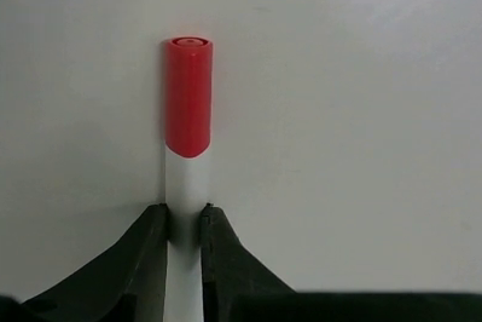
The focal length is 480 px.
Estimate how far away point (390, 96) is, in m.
0.143
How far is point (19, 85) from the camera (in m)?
0.124
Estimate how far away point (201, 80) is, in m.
0.123
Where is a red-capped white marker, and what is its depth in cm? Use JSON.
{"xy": [190, 55], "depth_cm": 11.8}
